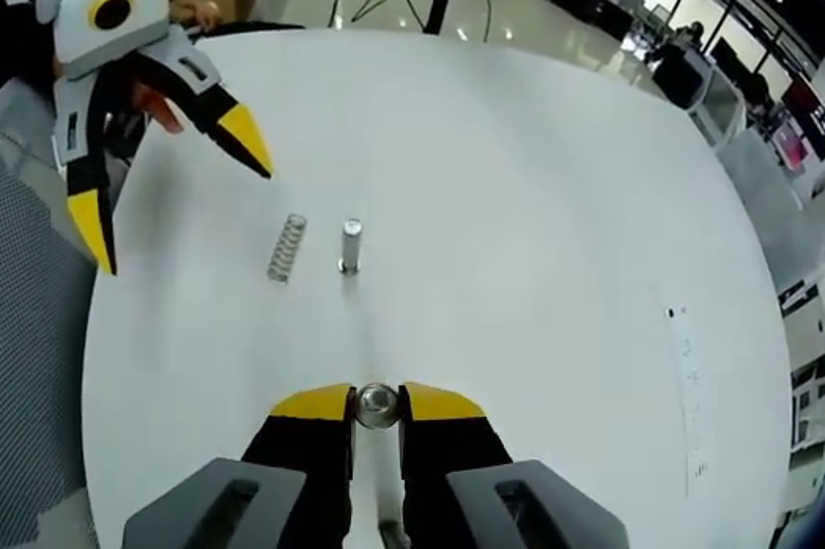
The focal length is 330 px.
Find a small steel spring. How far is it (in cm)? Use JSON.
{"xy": [284, 255], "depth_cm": 24.7}
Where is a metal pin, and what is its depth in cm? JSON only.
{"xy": [350, 230], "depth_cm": 20.3}
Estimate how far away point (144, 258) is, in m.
0.237
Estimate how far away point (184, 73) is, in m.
0.167
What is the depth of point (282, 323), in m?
0.227
